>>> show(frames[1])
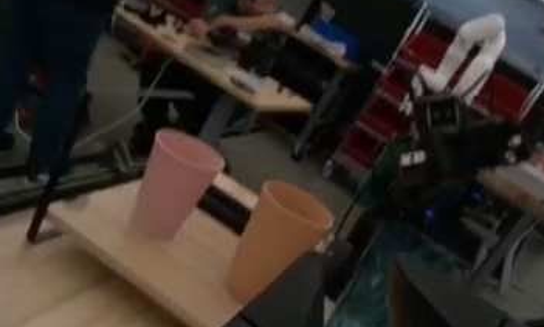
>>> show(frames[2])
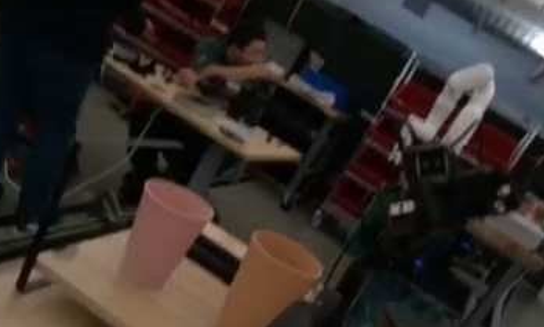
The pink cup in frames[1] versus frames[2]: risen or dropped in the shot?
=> risen
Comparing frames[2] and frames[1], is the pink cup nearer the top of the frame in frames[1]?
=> yes
